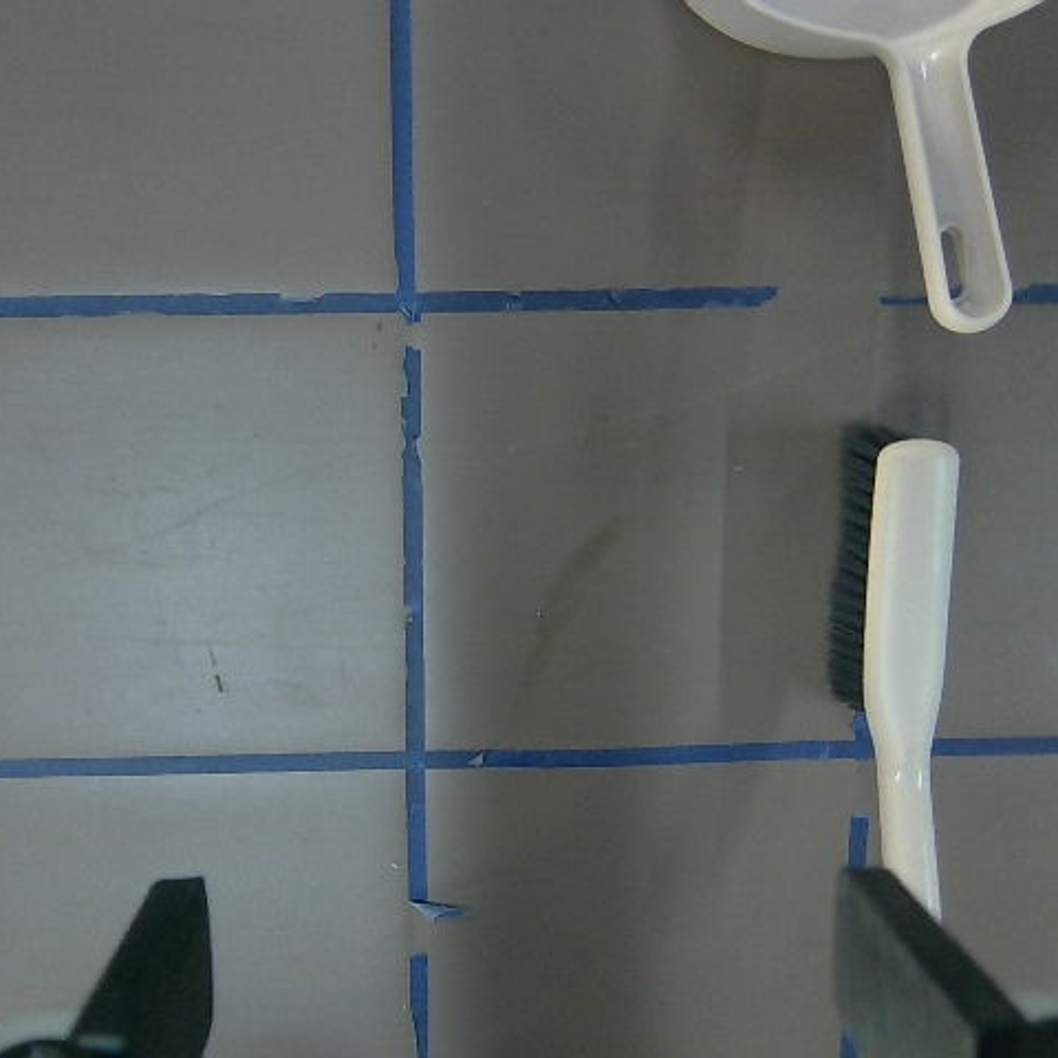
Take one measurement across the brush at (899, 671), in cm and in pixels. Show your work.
True size: about 5.6 cm
Endpoints: (829, 669), (941, 673)
Apparent size = sqrt((941 - 829)^2 + (673 - 669)^2) = 112 px
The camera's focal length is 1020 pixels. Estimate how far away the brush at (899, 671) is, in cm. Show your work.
Distance from the camera = focal length * true size / apparent size = 1020 * 5.6 / 112 = 51.0 cm
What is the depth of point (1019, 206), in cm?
51.1
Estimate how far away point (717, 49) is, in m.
0.497
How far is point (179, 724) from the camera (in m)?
0.540
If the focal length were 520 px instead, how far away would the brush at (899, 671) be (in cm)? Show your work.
Distance from the camera = focal length * true size / apparent size = 520 * 5.6 / 112 = 26.0 cm
